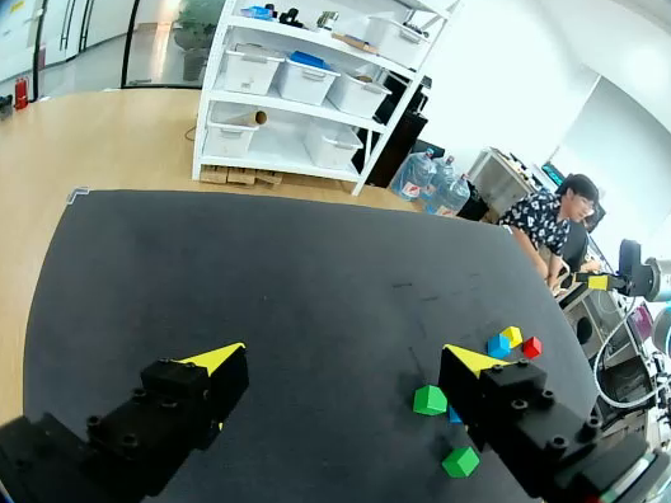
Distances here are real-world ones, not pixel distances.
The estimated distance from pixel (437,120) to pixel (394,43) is 110 centimetres.
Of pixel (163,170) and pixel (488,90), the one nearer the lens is pixel (163,170).
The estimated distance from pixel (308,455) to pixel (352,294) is 22 centimetres.
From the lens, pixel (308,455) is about 20 centimetres away.
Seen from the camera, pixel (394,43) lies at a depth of 108 centimetres.
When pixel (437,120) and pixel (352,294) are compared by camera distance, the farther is pixel (437,120).
